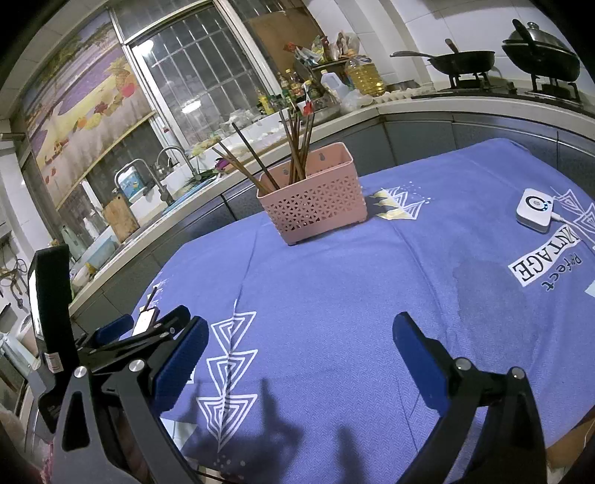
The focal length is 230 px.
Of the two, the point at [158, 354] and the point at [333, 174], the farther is the point at [333, 174].
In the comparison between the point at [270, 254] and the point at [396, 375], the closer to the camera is the point at [396, 375].
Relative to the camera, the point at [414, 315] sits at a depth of 21.0 cm.
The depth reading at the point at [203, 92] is 114.5 cm.
